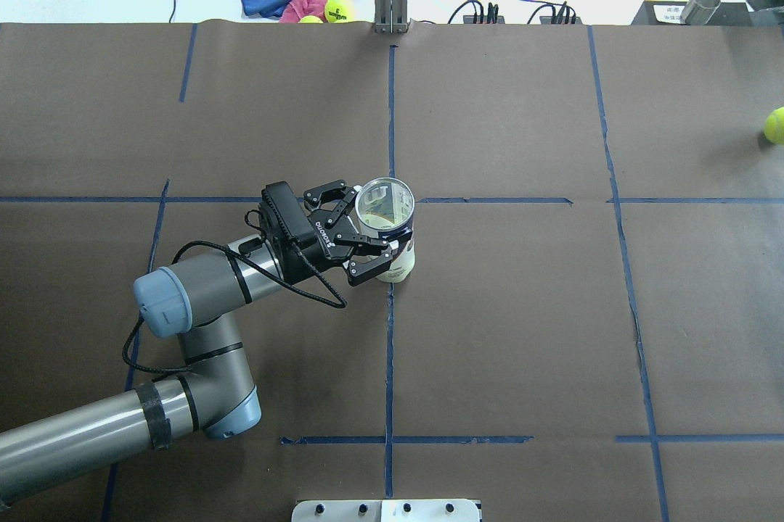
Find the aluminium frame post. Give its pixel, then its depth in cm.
(390, 15), 98.9 cm
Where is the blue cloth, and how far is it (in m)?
(267, 9), 1.174 m
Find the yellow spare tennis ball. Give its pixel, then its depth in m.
(335, 11), 1.120 m
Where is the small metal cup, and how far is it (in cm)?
(695, 11), 107.8 cm
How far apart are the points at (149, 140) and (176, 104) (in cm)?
9.1
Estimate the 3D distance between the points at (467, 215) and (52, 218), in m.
0.722
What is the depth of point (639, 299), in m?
0.833
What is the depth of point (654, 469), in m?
0.742
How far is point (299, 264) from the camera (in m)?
0.604
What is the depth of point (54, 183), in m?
0.897
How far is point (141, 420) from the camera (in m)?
0.587
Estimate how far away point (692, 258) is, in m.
0.861
